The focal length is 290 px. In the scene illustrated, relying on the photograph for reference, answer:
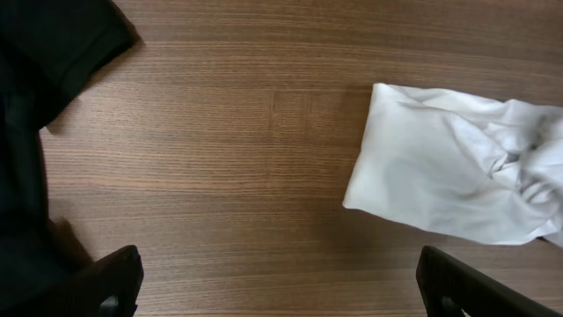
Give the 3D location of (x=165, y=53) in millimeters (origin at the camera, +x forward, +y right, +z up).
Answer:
(256, -105, 96)

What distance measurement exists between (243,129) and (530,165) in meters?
0.295

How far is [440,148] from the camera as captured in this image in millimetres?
283

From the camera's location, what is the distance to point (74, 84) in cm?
24.2

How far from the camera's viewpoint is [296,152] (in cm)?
28.0

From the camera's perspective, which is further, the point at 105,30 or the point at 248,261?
the point at 248,261

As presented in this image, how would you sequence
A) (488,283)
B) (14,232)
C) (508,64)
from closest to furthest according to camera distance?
(488,283) < (14,232) < (508,64)

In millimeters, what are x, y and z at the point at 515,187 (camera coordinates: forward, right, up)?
(298, 246, -29)

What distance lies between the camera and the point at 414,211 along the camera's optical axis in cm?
29.0

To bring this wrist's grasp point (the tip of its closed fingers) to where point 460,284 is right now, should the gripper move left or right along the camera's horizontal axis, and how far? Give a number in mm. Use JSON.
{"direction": "right", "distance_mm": 47}

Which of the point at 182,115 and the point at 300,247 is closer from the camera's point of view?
the point at 182,115

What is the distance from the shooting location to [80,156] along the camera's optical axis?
10.02 inches

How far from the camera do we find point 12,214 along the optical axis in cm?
24.5

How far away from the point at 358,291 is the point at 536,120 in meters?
0.260

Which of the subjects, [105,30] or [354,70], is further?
[354,70]

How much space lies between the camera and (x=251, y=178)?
276mm

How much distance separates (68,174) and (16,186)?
4.0cm

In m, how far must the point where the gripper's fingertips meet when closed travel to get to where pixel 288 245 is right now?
0.200

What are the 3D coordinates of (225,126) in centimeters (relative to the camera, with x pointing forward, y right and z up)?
(26.9, -5.3, 3.1)

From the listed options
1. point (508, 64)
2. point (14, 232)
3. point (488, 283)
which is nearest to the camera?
point (488, 283)

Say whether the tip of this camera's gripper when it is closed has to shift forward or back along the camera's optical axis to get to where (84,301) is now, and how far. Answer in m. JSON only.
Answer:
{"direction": "back", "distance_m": 0.026}

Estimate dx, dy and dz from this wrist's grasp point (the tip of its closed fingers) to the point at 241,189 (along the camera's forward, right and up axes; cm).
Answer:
(18.1, -3.8, 0.4)

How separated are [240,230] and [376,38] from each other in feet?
0.758

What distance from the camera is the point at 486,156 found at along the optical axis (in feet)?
0.956

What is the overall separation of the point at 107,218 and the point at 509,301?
0.960 ft

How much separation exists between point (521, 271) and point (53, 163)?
19.81 inches

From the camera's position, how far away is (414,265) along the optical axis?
30.9 cm
